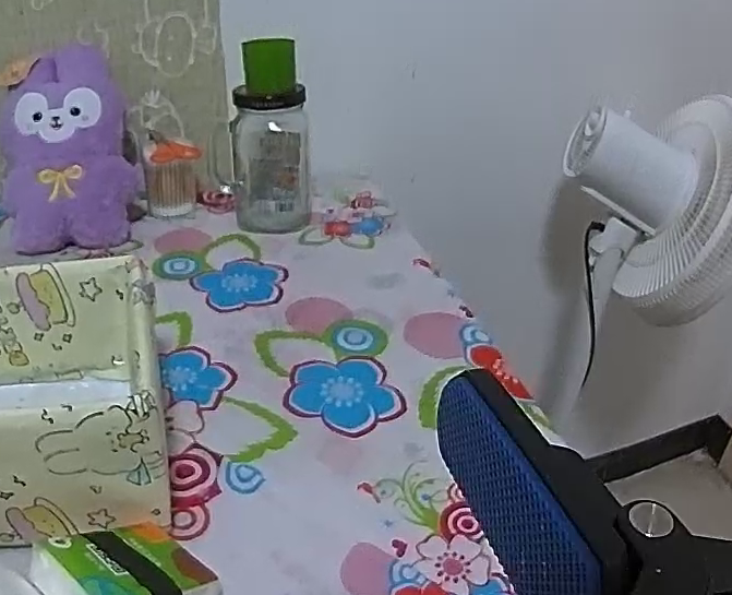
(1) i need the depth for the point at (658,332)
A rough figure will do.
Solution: around 115 centimeters
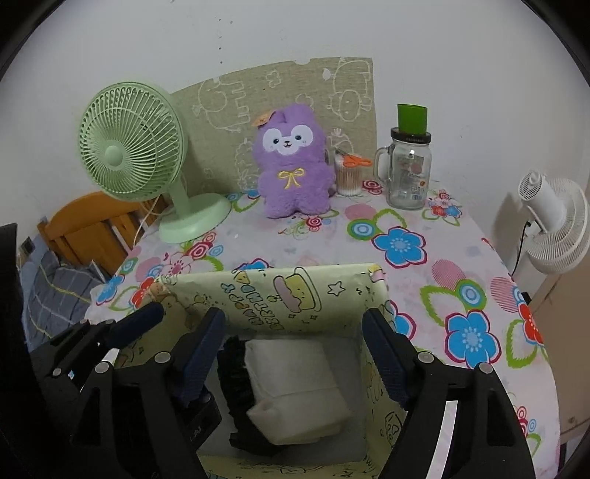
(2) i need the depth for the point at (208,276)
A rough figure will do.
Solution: around 18 centimeters
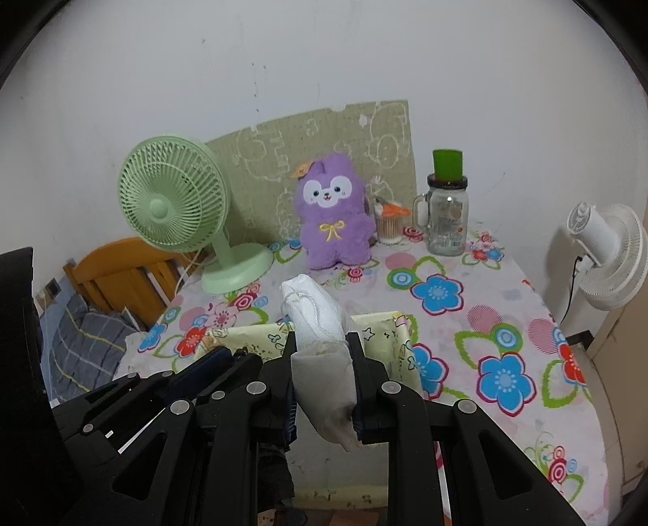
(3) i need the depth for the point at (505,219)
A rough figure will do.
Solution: around 49 centimeters
